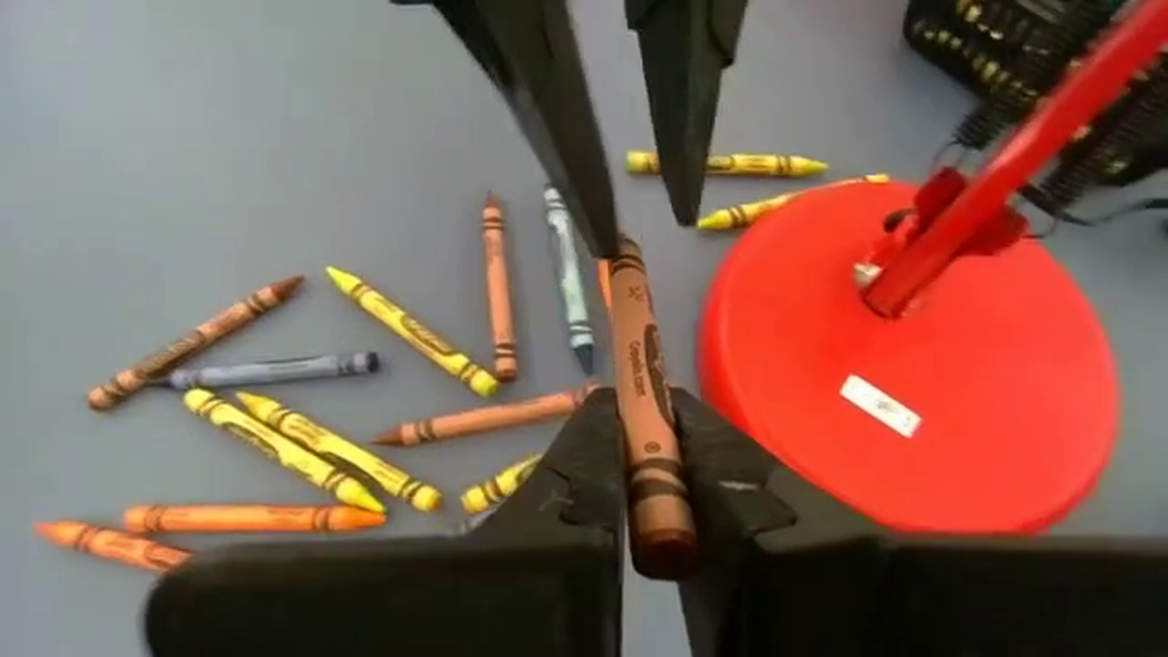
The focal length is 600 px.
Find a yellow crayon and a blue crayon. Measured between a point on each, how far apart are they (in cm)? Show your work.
Yellow crayon: pixel (378, 307), depth: about 24.4 cm
Blue crayon: pixel (342, 364), depth: about 23.5 cm
Offset in the image plane: about 2.5 cm
Depth offset = 24.4 - 23.5 = 0.9 cm
Total distance = sqrt(offset in the image plane^2 + depth offset^2) = sqrt(2.5^2 + 0.9^2) = 2.7 cm
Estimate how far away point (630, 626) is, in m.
0.20
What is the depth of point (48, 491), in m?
0.22
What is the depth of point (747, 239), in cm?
23.6
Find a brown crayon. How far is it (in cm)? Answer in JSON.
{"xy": [106, 395], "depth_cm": 23.0}
